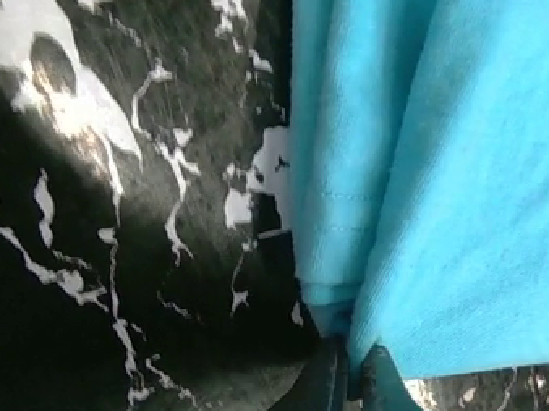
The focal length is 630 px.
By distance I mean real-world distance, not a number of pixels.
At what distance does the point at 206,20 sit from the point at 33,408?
0.077 meters

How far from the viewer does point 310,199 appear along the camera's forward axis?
0.124 m

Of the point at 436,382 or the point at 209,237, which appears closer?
the point at 209,237

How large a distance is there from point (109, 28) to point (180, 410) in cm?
7.7

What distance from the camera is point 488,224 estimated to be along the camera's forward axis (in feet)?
0.430

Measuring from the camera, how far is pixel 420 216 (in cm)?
12.0

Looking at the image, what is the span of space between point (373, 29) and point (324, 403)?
0.067 metres

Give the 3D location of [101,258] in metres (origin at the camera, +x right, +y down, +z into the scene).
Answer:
(-0.031, 0.010, 0.119)

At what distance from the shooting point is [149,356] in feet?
0.422

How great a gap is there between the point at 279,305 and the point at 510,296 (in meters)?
0.054

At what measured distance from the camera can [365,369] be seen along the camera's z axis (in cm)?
12.3

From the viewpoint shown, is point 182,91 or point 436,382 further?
point 436,382

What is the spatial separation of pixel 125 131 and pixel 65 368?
0.148ft

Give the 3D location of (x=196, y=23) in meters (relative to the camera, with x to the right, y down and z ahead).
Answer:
(-0.013, -0.032, 0.118)

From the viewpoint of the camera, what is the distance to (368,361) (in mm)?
123

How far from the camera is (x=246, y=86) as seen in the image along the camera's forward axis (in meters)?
0.125

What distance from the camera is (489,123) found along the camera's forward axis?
4.85 inches

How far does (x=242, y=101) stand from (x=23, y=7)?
0.039 m

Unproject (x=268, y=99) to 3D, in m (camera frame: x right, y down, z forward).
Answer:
(-0.001, -0.020, 0.128)

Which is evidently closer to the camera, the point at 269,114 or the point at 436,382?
the point at 269,114

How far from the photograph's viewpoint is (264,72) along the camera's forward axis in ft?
0.414
